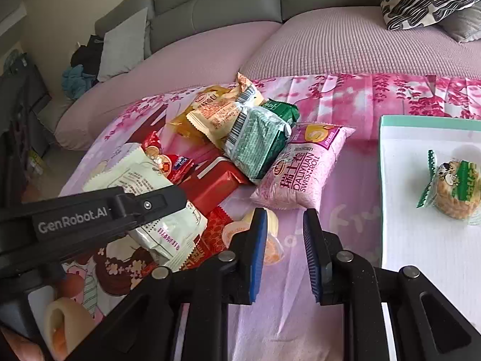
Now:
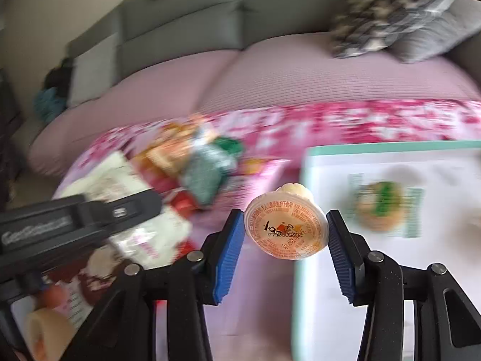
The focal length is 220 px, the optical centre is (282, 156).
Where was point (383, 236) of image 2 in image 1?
[462, 224]
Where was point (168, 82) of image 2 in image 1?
[205, 51]
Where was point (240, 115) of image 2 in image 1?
[290, 81]
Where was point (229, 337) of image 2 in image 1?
[276, 343]
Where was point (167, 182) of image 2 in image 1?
[206, 151]
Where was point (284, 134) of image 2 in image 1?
[343, 101]
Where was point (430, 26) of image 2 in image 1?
[480, 7]
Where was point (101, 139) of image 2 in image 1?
[131, 108]
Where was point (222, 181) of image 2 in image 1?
[276, 150]
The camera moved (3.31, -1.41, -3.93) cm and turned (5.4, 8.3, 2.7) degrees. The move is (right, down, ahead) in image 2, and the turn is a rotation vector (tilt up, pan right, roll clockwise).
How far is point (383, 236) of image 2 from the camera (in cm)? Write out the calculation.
Same point in image 1: (462, 224)
Lens distortion: too large to triangulate
Depth ≈ 19.0 cm
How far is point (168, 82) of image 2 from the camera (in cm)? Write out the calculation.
Same point in image 1: (205, 51)
Lens distortion: too large to triangulate
Depth ≈ 64.2 cm
